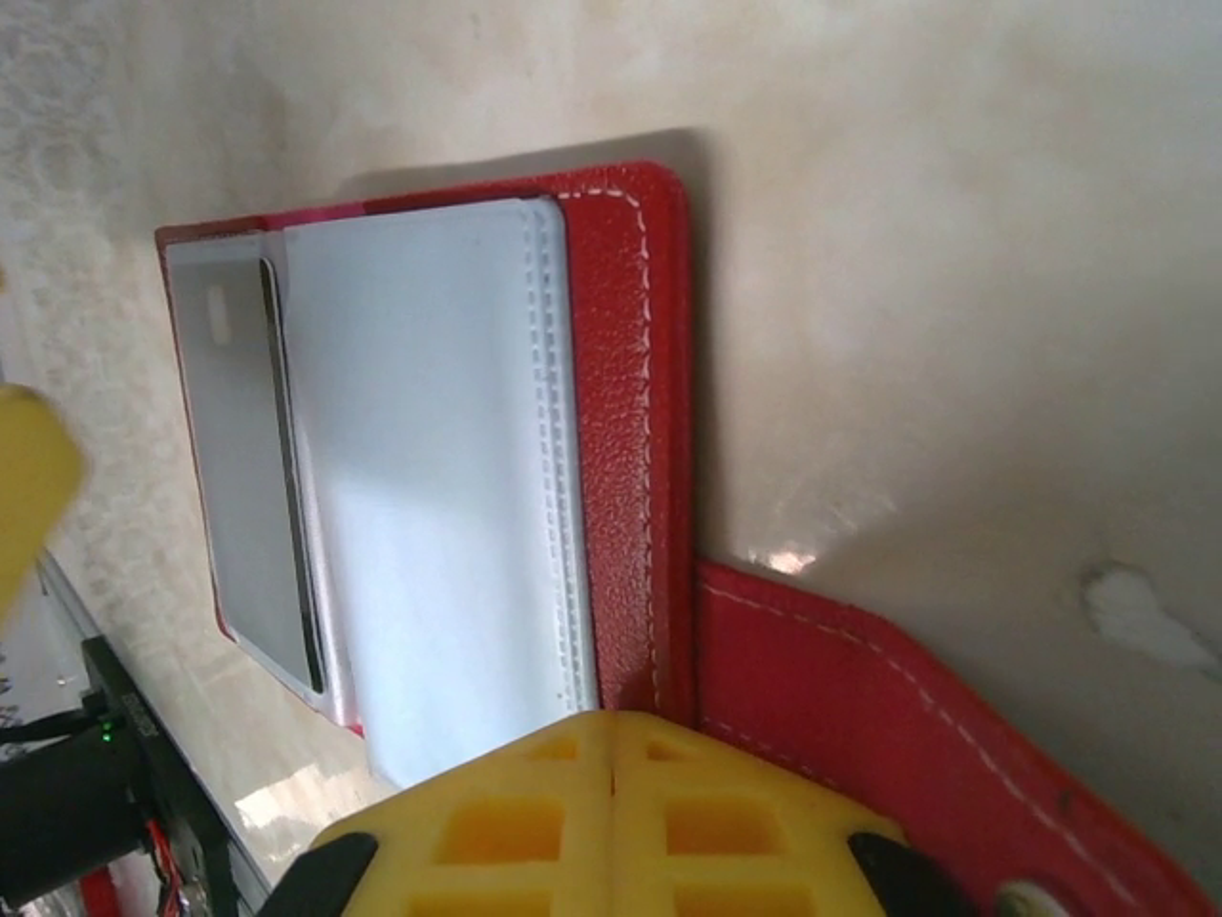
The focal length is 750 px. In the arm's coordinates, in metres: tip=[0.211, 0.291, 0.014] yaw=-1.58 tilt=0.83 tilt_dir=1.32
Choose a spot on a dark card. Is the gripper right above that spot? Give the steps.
Dark card: at (289, 497)
Where the gripper would land: (644, 733)
Offset right in the picture ≈ -0.081 m
Offset up in the picture ≈ 0.016 m
Picture right, in the arm's axes = (cos(yaw), sin(yaw)) = (cos(-1.58), sin(-1.58)) = (-0.009, -1.000)
Picture up, in the arm's axes = (-sin(yaw), cos(yaw)) = (1.000, -0.009)
Move = offset right * picture right + offset up * picture up = -0.081 * (-0.009, -1.000) + 0.016 * (1.000, -0.009) = (0.017, 0.081) m
Target = tip + move = (0.211, 0.291) + (0.017, 0.081) = (0.228, 0.372) m
Distance to move = sqrt(0.017^2 + 0.081^2) = 0.083 m
Lined up (within 0.02 m)? 0.083 >= 0.02, so no
